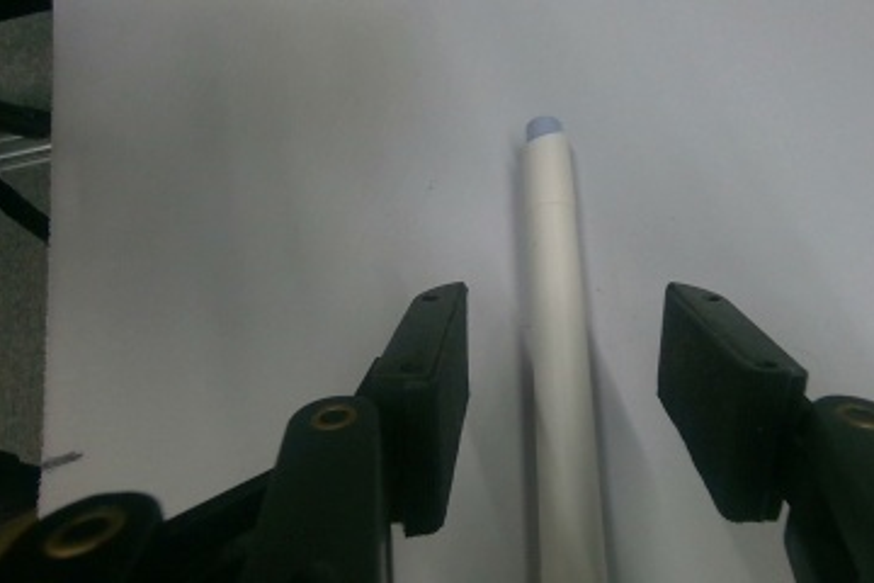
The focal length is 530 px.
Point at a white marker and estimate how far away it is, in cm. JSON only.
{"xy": [571, 547], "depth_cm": 10.5}
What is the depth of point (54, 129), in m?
0.156
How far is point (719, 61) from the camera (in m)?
0.169
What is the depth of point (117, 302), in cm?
13.4
